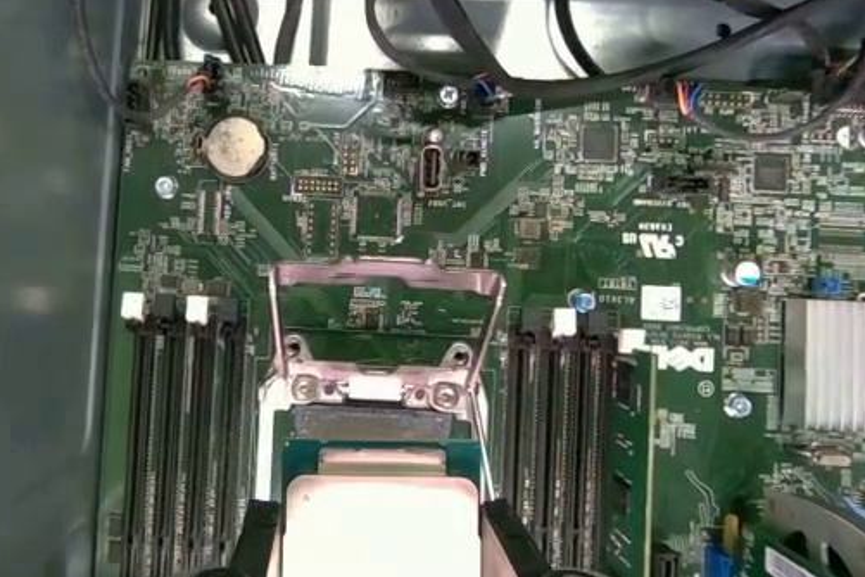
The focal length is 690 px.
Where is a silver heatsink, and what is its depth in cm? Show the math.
Location: (838, 342)
Edge pixels: (838, 301), (838, 431)
Span in pixels = 431 - 301 = 130 px
Actual span ≈ 4.1 cm
Depth = focal length * actual span / span in pixels = 690 * 4.1 / 130 = 21.8 cm
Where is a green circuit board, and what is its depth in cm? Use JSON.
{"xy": [612, 201], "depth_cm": 23.0}
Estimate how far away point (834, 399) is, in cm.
21.2
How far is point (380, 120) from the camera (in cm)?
23.4
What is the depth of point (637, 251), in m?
0.229
